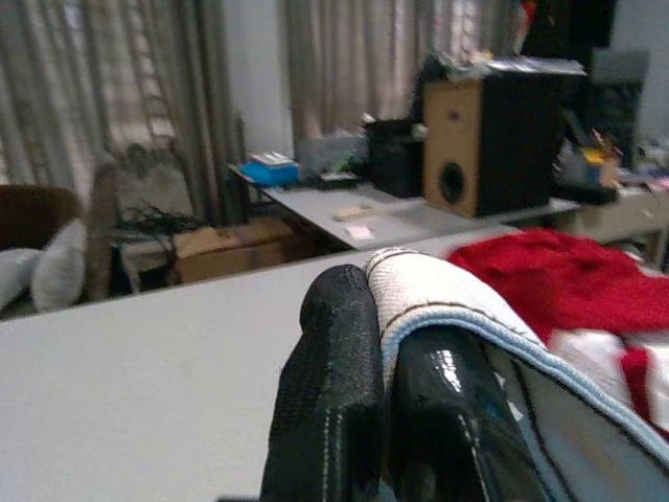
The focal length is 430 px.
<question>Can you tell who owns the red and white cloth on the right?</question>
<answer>No, I can't tell from the photo.</answer>
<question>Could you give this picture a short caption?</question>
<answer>Gripper holding blue-edged white fabric over a table</answer>
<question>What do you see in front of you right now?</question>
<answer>My dark gripper is holding a piece of white fabric with light blue edging over a white table, with red and white cloth to the right and a cluttered desk and curtains in the background.</answer>
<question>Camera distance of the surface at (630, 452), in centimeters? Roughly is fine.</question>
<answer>7</answer>
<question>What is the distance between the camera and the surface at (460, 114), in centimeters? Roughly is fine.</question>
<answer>96</answer>
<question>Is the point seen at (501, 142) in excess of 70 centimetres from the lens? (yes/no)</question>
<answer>yes</answer>
